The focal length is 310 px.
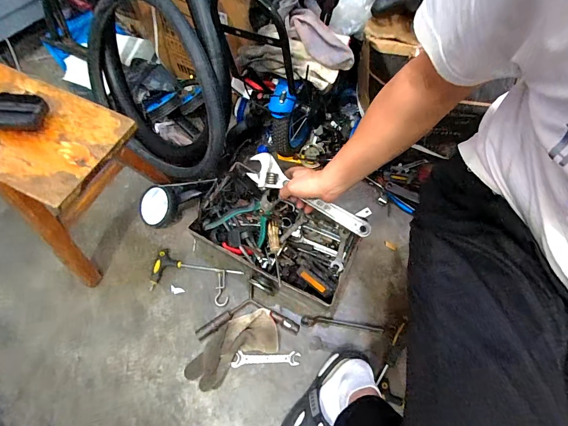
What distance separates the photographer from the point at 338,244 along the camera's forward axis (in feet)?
2.523

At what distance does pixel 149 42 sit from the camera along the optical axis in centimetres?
101.5

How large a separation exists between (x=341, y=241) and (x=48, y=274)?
2.241 feet

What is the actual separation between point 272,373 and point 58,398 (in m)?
0.419

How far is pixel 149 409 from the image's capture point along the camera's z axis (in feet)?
2.160

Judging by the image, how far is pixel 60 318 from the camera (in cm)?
72.3

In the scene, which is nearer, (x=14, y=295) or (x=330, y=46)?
(x=330, y=46)

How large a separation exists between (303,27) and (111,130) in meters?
0.393

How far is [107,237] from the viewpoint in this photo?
0.794 metres

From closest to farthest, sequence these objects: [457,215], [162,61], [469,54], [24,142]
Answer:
1. [469,54]
2. [457,215]
3. [24,142]
4. [162,61]

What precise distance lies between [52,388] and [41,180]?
488 millimetres

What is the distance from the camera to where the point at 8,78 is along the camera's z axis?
1.620ft

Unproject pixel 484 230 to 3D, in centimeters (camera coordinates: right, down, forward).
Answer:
(21.4, 1.8, 31.5)

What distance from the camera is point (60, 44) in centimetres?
105.6

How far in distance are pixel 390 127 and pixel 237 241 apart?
0.430 meters

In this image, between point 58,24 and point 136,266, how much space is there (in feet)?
3.019

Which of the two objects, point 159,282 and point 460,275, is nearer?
point 460,275

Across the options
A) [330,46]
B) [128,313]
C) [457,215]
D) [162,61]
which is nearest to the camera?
[457,215]

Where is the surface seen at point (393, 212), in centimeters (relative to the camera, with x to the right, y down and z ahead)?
(30.4, -0.2, 82.7)

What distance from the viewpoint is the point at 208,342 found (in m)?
0.700

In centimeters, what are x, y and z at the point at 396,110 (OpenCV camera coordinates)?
(15.3, -13.8, 39.9)

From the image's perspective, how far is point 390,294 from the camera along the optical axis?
0.744m

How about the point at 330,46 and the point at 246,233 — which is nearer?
the point at 330,46
